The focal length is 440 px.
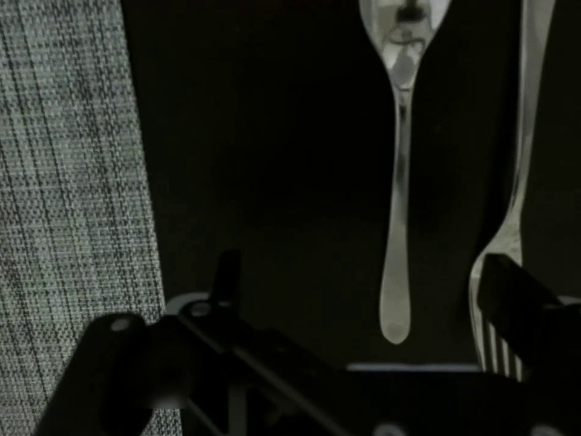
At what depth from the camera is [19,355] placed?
211 millimetres

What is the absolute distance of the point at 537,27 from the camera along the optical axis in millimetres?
165

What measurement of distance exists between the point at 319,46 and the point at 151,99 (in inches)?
2.69

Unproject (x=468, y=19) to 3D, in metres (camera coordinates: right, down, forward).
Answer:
(0.065, -0.073, 0.165)

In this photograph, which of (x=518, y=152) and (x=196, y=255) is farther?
(x=196, y=255)

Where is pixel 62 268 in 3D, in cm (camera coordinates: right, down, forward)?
(-10.3, 2.3, 19.7)

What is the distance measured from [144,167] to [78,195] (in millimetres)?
31

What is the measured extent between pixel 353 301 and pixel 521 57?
0.12 metres

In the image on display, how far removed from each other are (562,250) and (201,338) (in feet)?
0.54

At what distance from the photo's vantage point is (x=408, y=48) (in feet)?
0.55

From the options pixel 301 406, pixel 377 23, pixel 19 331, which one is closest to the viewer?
pixel 301 406

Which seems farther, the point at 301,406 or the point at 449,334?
the point at 449,334

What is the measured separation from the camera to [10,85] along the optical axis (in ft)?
0.56

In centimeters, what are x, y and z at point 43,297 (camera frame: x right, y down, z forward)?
(-11.4, 3.7, 20.1)

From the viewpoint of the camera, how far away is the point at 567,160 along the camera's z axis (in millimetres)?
182

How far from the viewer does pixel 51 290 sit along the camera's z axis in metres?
0.20

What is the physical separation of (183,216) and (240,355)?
0.359ft

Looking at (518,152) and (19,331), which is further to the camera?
(19,331)

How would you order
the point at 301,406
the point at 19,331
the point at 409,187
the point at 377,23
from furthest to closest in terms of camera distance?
the point at 19,331, the point at 409,187, the point at 377,23, the point at 301,406

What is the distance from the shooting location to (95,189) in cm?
18.5

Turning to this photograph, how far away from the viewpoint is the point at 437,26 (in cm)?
16.4

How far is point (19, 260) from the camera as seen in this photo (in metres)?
0.20

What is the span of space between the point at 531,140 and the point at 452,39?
4.9 centimetres
